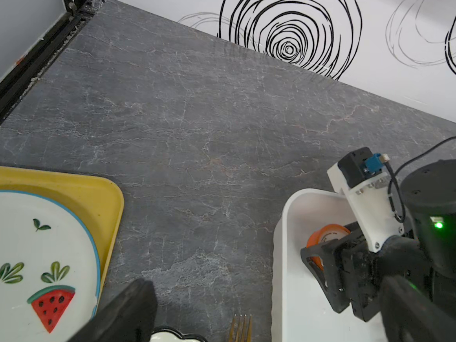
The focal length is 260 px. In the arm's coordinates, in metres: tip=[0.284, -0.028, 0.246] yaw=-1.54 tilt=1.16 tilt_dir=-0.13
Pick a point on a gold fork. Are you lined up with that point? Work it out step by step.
Gold fork: pixel (239, 337)
Where the gripper would land if lowered straight down: (193, 331)
Gap right in the image ≈ 0.055 m
Gap up in the image ≈ -0.002 m
Image right, in the arm's axes = (cos(yaw), sin(yaw)) = (cos(-1.54), sin(-1.54)) = (0.031, -1.000)
Image up, in the arm's axes = (-sin(yaw), cos(yaw)) = (1.000, 0.031)
Move = gap right · image right + gap up · image up = 0.055 · (0.031, -1.000) + (-0.002) · (1.000, 0.031) = (0.000, -0.055) m
New position = tip + move = (0.284, -0.028) + (0.000, -0.055) = (0.284, -0.083) m
Distance to move = √(0.000² + (-0.055)²) = 0.055 m
Lined up (within 0.02 m)? 0.055 ≥ 0.02, so no
